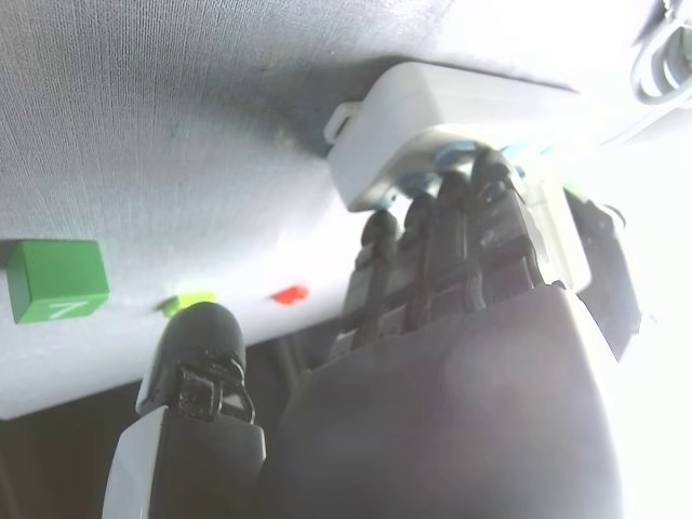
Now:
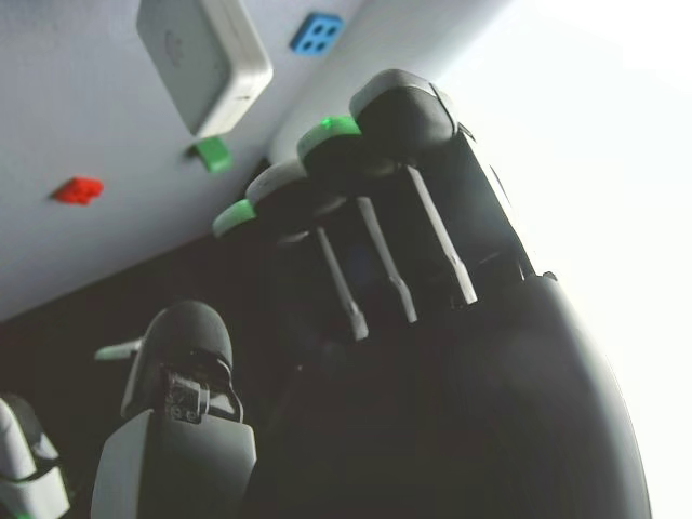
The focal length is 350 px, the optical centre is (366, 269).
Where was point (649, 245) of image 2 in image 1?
out of view
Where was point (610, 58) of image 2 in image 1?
out of view
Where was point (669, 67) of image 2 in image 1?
out of view
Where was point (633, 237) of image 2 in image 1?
out of view
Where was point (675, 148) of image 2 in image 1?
out of view
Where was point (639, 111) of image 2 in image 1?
out of view
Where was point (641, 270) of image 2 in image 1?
out of view
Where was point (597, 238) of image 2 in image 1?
out of view
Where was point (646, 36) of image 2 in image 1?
out of view
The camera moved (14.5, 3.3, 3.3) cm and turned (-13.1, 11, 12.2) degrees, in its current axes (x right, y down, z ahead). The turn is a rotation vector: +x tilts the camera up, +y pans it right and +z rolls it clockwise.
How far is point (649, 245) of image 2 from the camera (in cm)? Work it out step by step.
In image 1: out of view, so can't triangulate
Depth by eye ≈ 43.9 cm
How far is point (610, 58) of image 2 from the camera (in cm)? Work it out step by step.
In image 1: out of view, so can't triangulate
Depth by eye ≈ 37.4 cm
